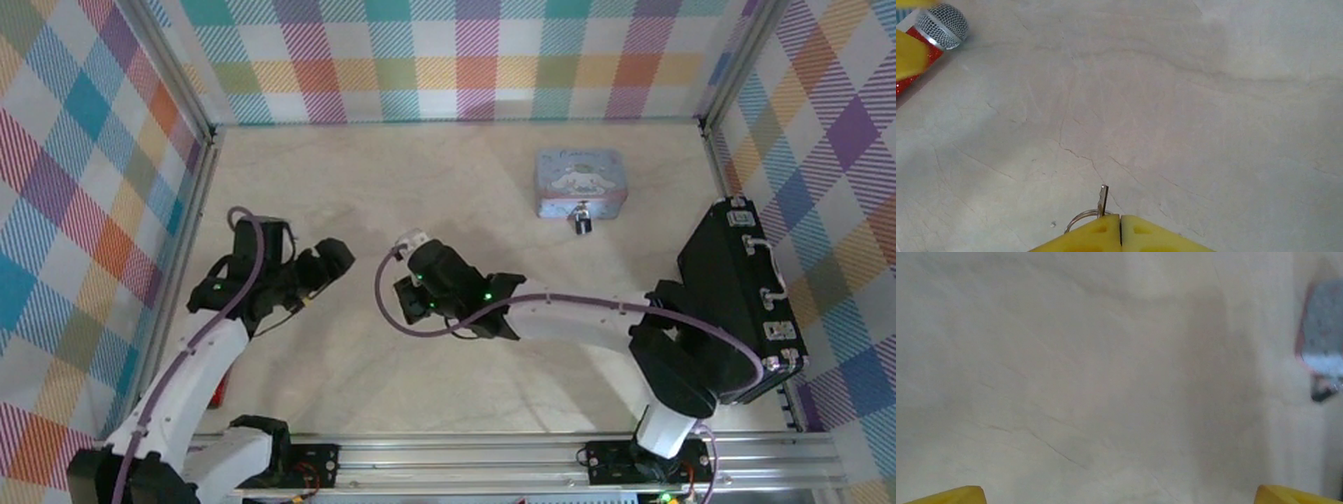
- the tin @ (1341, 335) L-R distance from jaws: 0.293 m right
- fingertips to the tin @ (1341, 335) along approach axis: 0.329 m
